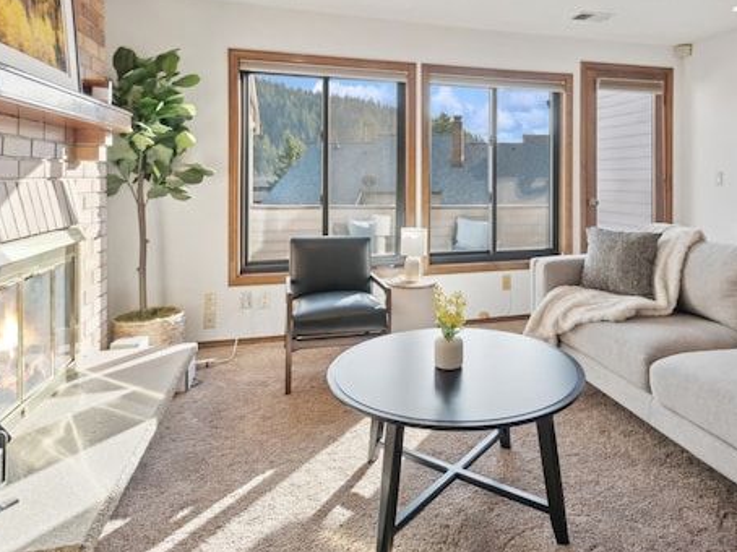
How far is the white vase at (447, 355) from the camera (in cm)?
194.5
